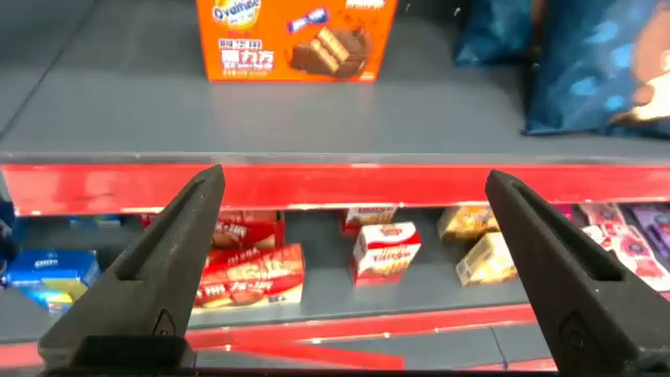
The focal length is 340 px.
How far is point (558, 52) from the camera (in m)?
0.32
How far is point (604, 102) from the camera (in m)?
0.30
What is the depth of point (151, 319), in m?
0.07
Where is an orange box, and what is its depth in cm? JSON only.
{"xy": [298, 39], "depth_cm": 29.8}
